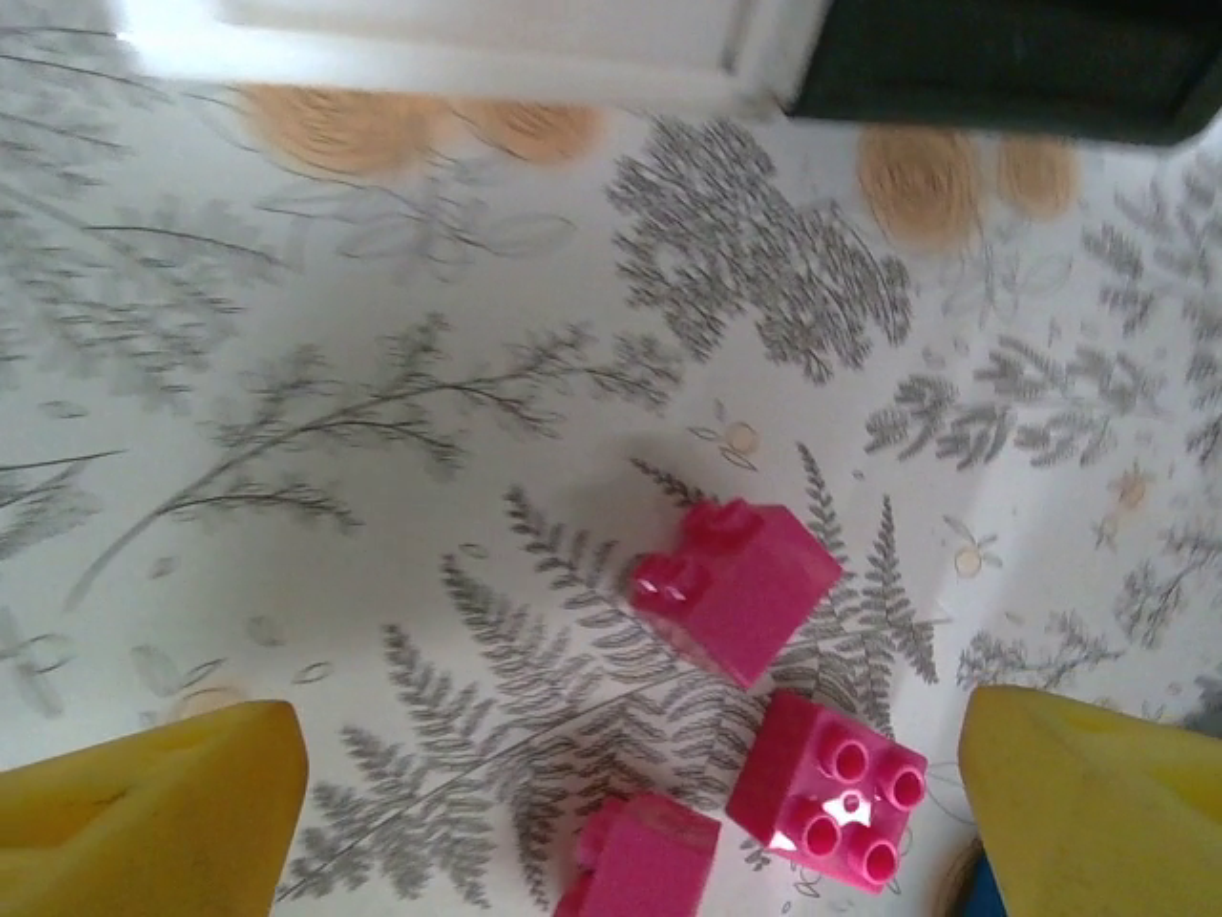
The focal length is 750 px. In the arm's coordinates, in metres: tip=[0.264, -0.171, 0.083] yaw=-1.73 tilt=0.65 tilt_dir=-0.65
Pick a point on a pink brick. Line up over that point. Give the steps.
Pink brick: at (646, 849)
Spot straight below the gripper: (522, 655)
Error right in the picture ≈ 0.017 m
Error up in the picture ≈ -0.031 m
Picture right, in the arm's axes = (cos(yaw), sin(yaw)) = (cos(-1.73), sin(-1.73)) = (-0.159, -0.987)
Picture up, in the arm's axes = (-sin(yaw), cos(yaw)) = (0.987, -0.159)
Move = error right * picture right + error up * picture up = 0.017 * (-0.159, -0.987) + (-0.031) * (0.987, -0.159) = (-0.033, -0.012) m
Goal = tip + move = (0.264, -0.171) + (-0.033, -0.012) = (0.231, -0.183) m
Distance to move = sqrt((-0.033)^2 + (-0.012)^2) = 0.035 m
Already lined up (within 0.02 m)? 0.035 >= 0.02, so no
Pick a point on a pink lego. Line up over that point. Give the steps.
Pink lego: at (829, 791)
Spot straight below the gripper: (522, 655)
Error right in the picture ≈ 0.062 m
Error up in the picture ≈ -0.029 m
Picture right, in the arm's axes = (cos(yaw), sin(yaw)) = (cos(-1.73), sin(-1.73)) = (-0.159, -0.987)
Picture up, in the arm's axes = (-sin(yaw), cos(yaw)) = (0.987, -0.159)
Move = error right * picture right + error up * picture up = 0.062 * (-0.159, -0.987) + (-0.029) * (0.987, -0.159) = (-0.038, -0.057) m
Goal = tip + move = (0.264, -0.171) + (-0.038, -0.057) = (0.226, -0.228) m
Distance to move = sqrt((-0.038)^2 + (-0.057)^2) = 0.069 m
Already lined up (within 0.02 m)? 0.069 >= 0.02, so no
